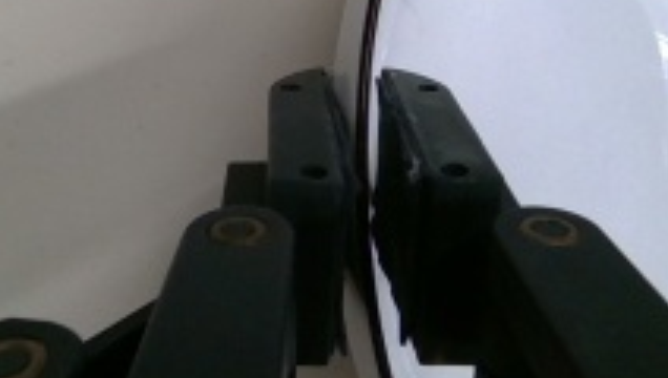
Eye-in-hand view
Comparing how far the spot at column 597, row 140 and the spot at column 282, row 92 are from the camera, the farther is the spot at column 597, row 140.
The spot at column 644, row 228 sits 182 mm from the camera.
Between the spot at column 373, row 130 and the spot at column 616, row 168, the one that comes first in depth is the spot at column 373, row 130.
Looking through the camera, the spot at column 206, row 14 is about 122 mm away.
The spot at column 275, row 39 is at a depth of 130 mm.
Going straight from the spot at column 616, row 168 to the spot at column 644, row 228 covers 19 mm.
